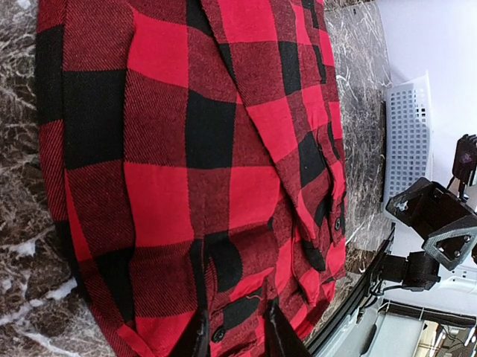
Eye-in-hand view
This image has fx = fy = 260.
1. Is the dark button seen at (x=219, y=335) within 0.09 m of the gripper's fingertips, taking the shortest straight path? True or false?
True
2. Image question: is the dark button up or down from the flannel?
down
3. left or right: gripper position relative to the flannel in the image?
right
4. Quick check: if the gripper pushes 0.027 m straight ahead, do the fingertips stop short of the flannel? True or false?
True
